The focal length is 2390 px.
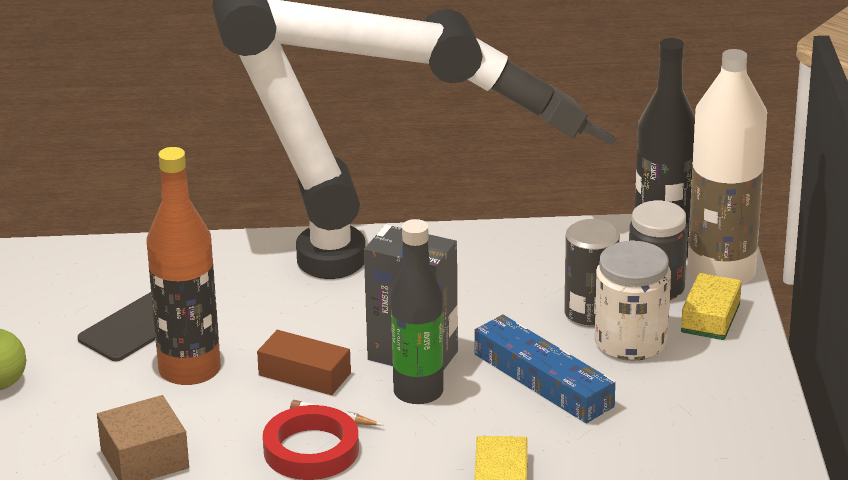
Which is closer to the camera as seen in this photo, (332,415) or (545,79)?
(332,415)

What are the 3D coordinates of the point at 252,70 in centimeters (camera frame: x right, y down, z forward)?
(-20.9, -20.6, 291.1)

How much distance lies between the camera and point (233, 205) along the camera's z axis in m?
4.404

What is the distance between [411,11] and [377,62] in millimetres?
234

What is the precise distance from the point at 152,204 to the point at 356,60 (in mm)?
656

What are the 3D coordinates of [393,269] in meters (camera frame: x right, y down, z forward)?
(-0.036, 0.035, 2.827)

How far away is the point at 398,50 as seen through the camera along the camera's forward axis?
2987 mm

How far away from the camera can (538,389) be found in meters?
2.849

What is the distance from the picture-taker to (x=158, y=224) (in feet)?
9.132

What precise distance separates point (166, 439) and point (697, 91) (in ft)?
7.399

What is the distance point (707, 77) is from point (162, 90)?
3.572ft

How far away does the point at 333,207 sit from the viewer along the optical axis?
9.898 feet

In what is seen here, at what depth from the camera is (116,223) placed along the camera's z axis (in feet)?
14.298

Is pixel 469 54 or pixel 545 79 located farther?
pixel 545 79

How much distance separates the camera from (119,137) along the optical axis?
15.160ft

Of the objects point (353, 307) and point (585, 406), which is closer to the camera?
point (585, 406)

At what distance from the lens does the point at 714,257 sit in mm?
3017
